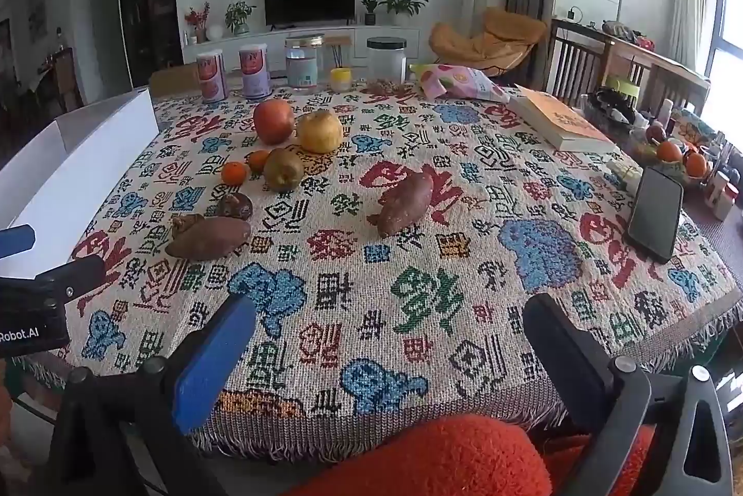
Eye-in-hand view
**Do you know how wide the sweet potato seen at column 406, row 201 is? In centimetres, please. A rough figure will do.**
I'd say 4 centimetres.

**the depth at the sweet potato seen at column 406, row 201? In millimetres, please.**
Its depth is about 311 millimetres.

